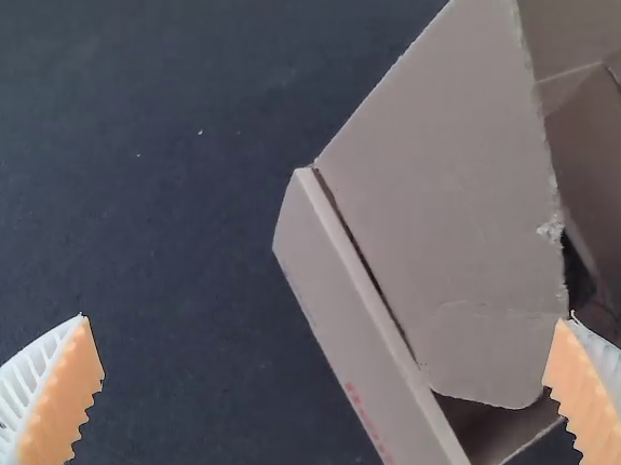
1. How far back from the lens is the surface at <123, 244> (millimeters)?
approximately 276 millimetres
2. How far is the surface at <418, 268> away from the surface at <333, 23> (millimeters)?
approximately 220 millimetres
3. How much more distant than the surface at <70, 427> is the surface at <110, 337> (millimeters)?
approximately 154 millimetres
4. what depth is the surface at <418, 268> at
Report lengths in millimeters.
approximately 171 millimetres
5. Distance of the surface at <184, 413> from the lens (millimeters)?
approximately 254 millimetres
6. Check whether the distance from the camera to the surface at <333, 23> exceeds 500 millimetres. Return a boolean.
false
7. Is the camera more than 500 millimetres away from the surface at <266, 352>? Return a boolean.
false
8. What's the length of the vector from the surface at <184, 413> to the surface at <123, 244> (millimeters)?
approximately 86 millimetres
